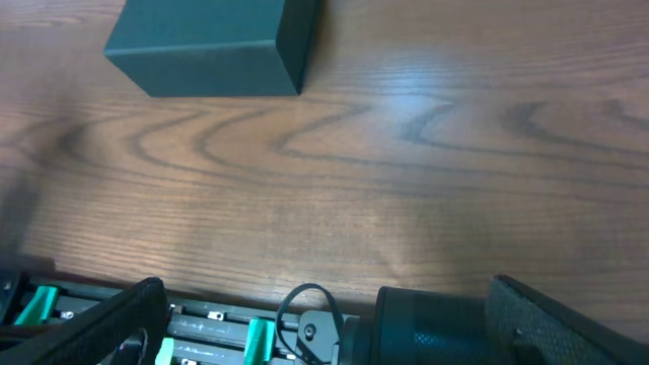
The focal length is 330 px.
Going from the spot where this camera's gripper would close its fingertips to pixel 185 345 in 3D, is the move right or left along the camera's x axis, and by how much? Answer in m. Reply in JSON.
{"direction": "left", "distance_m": 0.116}

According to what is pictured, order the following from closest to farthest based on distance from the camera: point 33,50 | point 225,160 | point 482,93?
point 482,93 < point 225,160 < point 33,50

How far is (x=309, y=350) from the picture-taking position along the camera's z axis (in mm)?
248

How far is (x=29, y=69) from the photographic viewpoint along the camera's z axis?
0.51 meters

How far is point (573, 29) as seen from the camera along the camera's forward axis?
0.32 m

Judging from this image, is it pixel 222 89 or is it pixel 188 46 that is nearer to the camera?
pixel 188 46

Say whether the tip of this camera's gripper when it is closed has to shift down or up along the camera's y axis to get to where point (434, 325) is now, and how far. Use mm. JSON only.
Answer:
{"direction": "down", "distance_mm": 19}

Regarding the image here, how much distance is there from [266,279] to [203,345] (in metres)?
0.07

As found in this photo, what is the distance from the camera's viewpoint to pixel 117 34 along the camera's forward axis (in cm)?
35.3

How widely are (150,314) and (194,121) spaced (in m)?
0.34

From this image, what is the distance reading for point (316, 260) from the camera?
0.974 feet

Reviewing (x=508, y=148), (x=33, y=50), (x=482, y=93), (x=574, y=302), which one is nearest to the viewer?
(x=574, y=302)

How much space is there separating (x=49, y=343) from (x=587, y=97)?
1.271 feet

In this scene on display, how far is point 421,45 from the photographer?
0.36 metres

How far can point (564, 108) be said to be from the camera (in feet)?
0.97

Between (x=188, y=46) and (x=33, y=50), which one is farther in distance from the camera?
(x=33, y=50)

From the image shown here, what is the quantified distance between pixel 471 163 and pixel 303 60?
20.9 centimetres

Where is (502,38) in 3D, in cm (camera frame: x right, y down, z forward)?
(18.7, -14.7, 33.6)

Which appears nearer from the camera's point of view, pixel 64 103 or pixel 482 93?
pixel 482 93

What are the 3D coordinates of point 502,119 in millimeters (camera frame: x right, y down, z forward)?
(169, -58, 305)

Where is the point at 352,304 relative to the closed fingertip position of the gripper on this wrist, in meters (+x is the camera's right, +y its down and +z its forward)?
(0.026, 0.069, 0.182)

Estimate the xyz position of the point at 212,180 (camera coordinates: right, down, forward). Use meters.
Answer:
(-0.117, 0.000, 0.354)

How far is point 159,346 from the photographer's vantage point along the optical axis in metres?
0.09

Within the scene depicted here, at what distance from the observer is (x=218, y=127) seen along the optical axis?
1.244ft

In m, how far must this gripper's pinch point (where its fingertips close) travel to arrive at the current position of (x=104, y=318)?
0.05

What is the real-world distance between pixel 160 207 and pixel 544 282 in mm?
365

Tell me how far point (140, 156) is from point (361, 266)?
29.0 cm
